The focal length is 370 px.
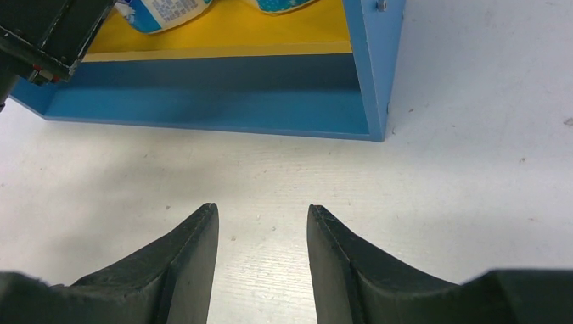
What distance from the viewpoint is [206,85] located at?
0.467 metres

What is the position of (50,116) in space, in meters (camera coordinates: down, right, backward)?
(-0.069, -0.358, -0.539)

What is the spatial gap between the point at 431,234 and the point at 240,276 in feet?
0.583

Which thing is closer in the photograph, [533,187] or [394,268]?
[394,268]

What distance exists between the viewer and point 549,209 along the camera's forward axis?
0.987 feet

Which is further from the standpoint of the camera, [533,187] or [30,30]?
[533,187]

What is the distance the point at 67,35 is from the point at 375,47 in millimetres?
223

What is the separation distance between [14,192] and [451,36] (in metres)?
0.597

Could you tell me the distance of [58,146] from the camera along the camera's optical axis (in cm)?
51.7

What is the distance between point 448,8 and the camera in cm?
41.4

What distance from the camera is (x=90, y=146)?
1.628 feet

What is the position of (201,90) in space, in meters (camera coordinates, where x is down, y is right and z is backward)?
(-0.091, -0.109, -0.466)

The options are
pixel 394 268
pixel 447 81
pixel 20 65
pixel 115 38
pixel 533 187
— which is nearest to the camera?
pixel 394 268

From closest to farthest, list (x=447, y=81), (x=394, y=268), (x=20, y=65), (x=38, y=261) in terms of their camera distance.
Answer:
1. (x=394, y=268)
2. (x=20, y=65)
3. (x=447, y=81)
4. (x=38, y=261)

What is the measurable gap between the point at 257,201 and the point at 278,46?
168mm

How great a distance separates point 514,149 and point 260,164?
239mm

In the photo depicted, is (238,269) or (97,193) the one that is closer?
(238,269)

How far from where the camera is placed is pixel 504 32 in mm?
381

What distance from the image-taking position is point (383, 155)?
1.192ft

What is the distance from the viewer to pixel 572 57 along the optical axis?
1.146ft

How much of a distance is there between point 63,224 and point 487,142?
48.6 cm

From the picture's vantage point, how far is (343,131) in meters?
0.378

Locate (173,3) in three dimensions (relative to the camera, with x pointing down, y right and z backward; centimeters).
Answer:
(-12.8, -9.2, -29.4)
